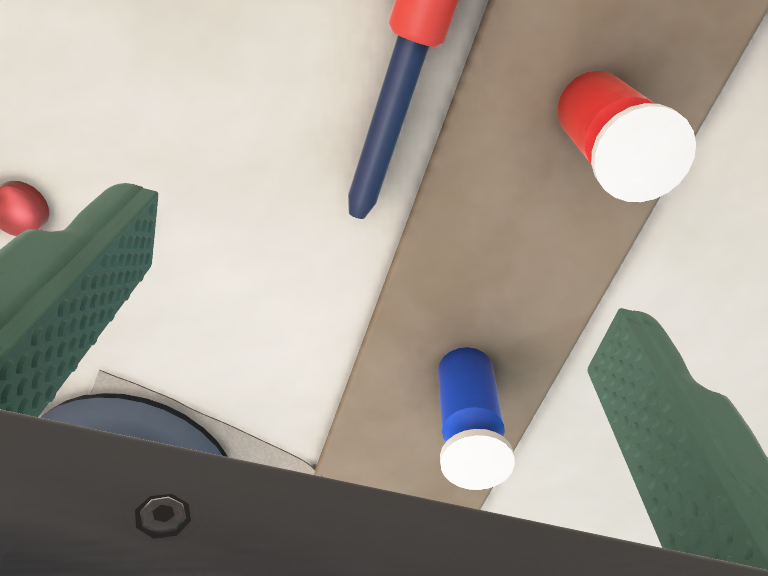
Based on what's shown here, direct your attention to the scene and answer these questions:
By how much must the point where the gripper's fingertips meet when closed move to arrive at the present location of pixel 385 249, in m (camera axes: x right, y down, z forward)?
(0.000, -0.023, 0.231)

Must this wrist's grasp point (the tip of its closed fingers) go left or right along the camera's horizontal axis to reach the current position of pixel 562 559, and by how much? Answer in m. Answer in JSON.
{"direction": "right", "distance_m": 0.017}

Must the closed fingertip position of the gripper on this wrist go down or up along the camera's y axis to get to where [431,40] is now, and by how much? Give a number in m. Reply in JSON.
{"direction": "up", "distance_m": 0.112}

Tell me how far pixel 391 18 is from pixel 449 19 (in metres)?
0.027

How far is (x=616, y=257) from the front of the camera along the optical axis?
37.2cm

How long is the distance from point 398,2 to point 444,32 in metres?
0.025

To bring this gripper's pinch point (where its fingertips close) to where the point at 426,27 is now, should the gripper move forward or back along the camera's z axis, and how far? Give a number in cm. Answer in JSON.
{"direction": "forward", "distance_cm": 13.2}

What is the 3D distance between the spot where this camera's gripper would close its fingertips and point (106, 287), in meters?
0.062

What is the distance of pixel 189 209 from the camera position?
37.5 cm

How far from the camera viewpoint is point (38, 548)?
0.051 m

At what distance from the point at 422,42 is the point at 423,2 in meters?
0.017

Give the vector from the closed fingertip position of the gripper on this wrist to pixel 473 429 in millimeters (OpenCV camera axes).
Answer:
(47, 76, 184)

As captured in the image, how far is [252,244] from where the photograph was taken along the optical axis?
385mm

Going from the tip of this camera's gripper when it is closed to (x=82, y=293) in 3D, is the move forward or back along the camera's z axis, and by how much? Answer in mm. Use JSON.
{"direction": "back", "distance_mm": 43}

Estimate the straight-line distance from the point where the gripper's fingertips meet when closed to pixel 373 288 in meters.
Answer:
0.244

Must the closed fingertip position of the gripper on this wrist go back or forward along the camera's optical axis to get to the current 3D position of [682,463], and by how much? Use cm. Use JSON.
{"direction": "back", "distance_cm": 3.8}

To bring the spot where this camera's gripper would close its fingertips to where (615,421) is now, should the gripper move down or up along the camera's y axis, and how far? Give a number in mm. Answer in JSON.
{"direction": "down", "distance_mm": 30}

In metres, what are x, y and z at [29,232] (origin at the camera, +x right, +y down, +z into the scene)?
(-0.063, -0.010, 0.113)

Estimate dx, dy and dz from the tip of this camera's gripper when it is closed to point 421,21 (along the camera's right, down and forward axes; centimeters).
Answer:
(1.6, -11.9, 13.0)

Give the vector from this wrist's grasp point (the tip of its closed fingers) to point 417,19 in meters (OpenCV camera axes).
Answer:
(0.014, -0.120, 0.130)
